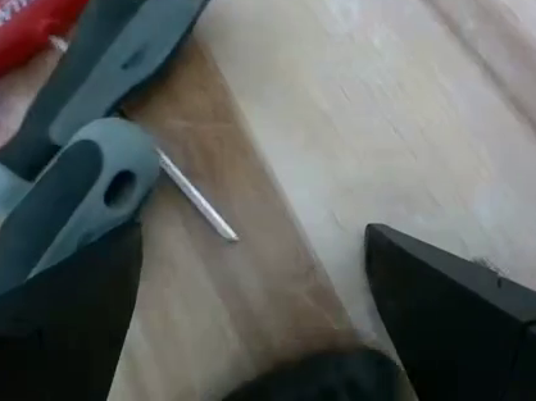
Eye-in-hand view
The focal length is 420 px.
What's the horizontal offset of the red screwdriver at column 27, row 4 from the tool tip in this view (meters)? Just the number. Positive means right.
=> -0.07
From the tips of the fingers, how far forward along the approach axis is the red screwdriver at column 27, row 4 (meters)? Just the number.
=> 0.05
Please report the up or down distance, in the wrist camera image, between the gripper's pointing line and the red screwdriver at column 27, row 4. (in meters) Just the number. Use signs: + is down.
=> -0.06
